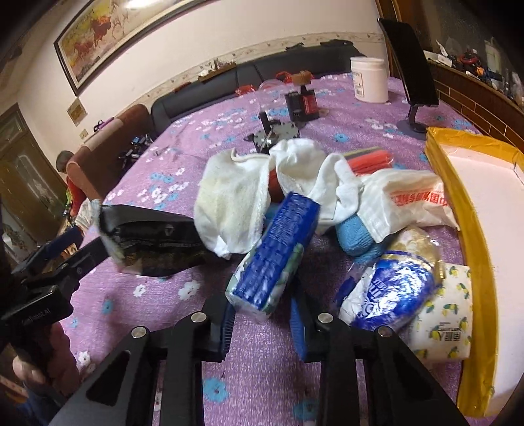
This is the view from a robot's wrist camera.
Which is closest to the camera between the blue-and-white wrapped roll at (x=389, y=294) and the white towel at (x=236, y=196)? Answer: blue-and-white wrapped roll
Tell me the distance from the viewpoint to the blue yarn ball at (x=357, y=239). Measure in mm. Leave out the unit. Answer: 122
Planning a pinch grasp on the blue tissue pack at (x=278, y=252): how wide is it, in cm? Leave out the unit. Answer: 2
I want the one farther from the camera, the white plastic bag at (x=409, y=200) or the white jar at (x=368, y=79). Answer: white jar
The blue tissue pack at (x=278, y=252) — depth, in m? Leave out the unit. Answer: 0.10
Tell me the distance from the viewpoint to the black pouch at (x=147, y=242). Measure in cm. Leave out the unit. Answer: 13
